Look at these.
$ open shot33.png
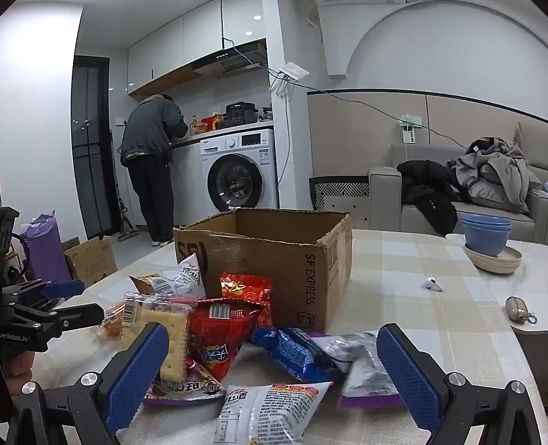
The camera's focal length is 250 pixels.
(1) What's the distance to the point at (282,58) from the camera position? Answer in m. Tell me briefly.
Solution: That's 1.60 m.
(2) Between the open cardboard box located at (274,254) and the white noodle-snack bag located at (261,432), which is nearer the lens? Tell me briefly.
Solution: Pretty sure it's the white noodle-snack bag.
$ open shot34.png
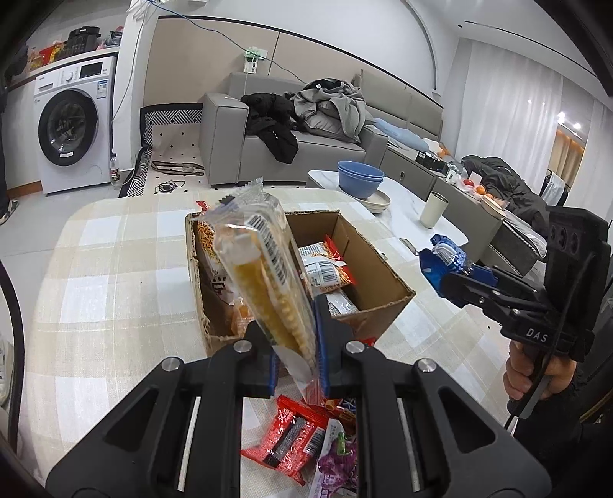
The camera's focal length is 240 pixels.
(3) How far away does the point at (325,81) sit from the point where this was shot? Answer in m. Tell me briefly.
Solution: Its depth is about 2.37 m.
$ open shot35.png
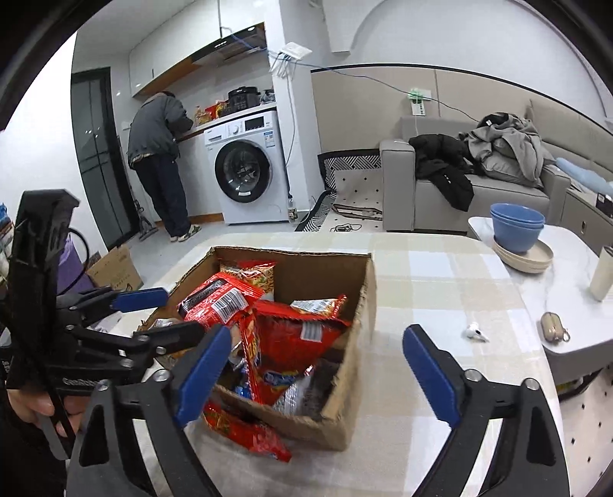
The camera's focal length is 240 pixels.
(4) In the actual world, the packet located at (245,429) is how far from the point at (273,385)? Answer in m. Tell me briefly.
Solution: roughly 0.04 m
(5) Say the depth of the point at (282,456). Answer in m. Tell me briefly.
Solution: Looks like 0.15 m.
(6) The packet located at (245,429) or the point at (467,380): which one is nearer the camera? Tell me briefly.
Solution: It looks like the point at (467,380) is nearer.
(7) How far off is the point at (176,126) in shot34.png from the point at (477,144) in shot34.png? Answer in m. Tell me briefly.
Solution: Approximately 5.34 m.
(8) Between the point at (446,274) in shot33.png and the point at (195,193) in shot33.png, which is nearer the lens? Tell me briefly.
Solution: The point at (446,274) in shot33.png is the nearer one.
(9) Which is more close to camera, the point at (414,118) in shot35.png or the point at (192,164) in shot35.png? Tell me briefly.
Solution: The point at (414,118) in shot35.png, I think.
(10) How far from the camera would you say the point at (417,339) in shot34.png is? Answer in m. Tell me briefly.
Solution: The depth is 0.41 m.
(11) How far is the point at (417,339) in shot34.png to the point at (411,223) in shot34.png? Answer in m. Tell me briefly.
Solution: Just about 0.93 m.
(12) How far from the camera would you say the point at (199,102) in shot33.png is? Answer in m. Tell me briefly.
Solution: 2.46 m or so.
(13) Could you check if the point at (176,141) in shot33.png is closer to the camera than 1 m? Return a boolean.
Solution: False
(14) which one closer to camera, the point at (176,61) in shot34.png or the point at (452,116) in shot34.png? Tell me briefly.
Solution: It's the point at (176,61) in shot34.png.
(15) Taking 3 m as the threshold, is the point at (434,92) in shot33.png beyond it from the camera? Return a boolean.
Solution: False
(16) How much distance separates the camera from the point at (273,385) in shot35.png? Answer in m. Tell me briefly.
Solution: It's about 0.14 m away.
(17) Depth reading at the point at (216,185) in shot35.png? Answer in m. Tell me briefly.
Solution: Somewhere near 1.82 m.
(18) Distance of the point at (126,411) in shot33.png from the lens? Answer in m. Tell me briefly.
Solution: Around 0.05 m.
